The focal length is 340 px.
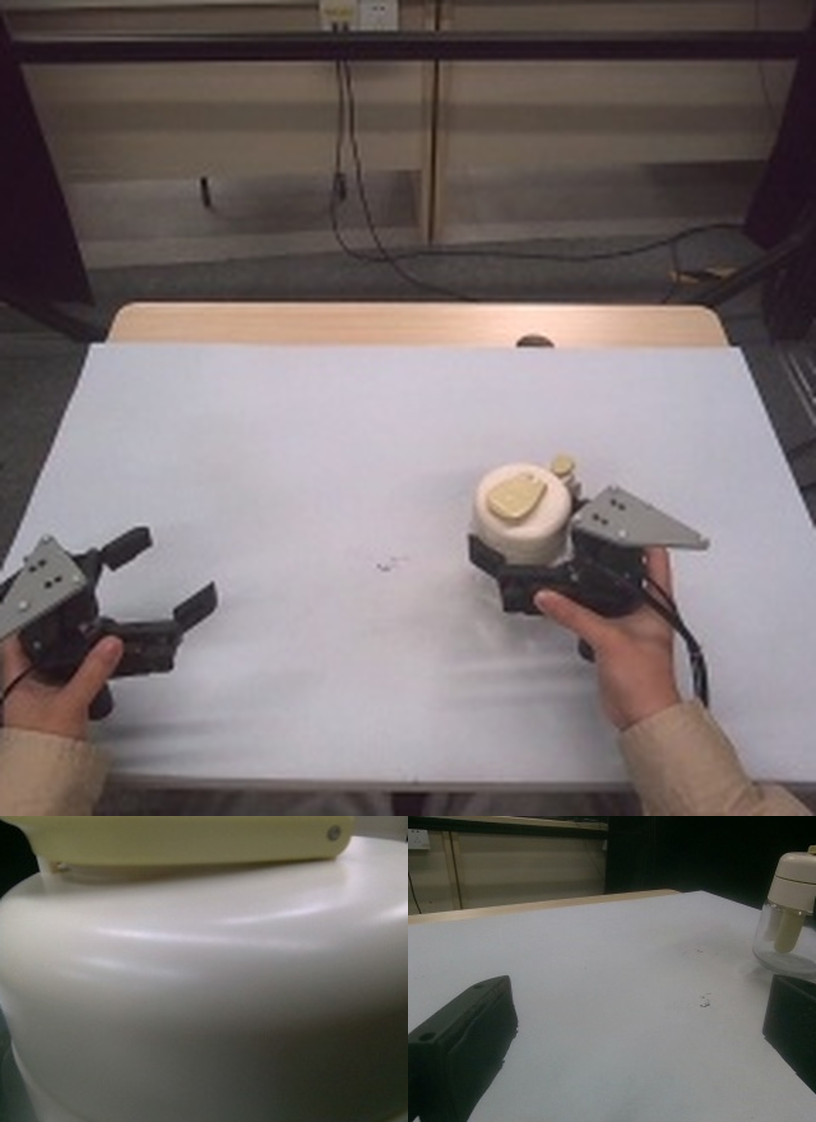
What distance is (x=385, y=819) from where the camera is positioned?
1244 millimetres

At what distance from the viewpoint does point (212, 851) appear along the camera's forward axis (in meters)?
0.057

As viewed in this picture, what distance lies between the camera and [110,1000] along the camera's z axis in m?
0.045

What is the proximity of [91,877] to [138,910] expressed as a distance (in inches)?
0.61

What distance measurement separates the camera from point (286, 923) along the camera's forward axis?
4.8 cm

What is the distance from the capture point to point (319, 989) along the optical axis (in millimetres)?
44

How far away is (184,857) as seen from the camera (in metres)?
0.057

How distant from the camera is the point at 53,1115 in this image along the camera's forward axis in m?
0.060

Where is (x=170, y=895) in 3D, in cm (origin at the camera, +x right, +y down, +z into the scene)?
(-0.6, -1.2, 5.5)

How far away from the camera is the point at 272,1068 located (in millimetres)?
46

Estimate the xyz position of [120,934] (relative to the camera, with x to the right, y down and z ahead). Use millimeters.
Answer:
(-12, -5, 48)

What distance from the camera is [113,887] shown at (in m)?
0.057

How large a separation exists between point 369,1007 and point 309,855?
0.031 metres

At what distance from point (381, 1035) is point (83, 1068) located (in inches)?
1.67

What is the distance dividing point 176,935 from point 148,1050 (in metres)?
0.016

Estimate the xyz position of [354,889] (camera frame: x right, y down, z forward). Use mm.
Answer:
(23, -13, 54)

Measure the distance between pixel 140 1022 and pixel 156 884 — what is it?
25 mm
